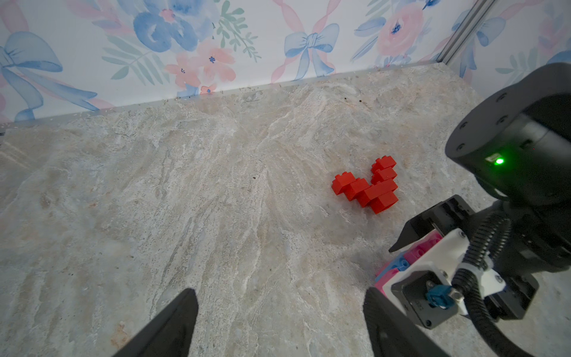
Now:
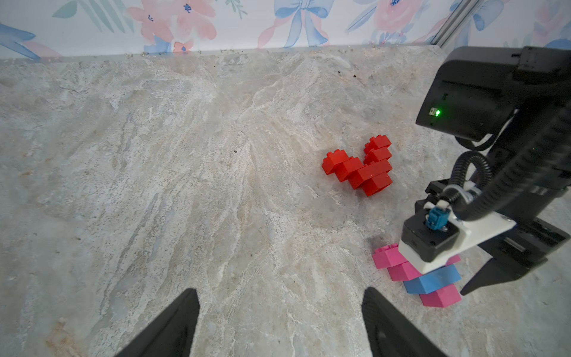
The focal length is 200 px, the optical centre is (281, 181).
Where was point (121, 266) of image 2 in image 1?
[164, 279]
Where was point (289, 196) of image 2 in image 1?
[303, 216]
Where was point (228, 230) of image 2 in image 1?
[250, 248]
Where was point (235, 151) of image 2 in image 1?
[254, 177]
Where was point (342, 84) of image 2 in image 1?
[348, 110]
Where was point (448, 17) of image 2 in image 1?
[451, 36]
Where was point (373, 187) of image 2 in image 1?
[380, 205]
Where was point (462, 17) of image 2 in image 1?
[465, 35]
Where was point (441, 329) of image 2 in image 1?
[453, 341]
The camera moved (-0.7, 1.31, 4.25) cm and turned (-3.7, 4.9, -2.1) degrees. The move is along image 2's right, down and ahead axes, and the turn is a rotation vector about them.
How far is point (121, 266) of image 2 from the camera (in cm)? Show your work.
In image 1: (164, 279)
Lens distortion: small, but non-square pixels can throw off triangulation
Estimated depth ≈ 22.9 cm
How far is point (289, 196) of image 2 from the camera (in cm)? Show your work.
In image 1: (303, 216)
Lens distortion: small
With the camera's turn undone = (303, 216) rotated by (3.7, -4.9, 2.1) degrees = (285, 203)
Disparity in y = 203 − 196 = 7 px, too small to triangulate
Estimated depth ≈ 30.6 cm
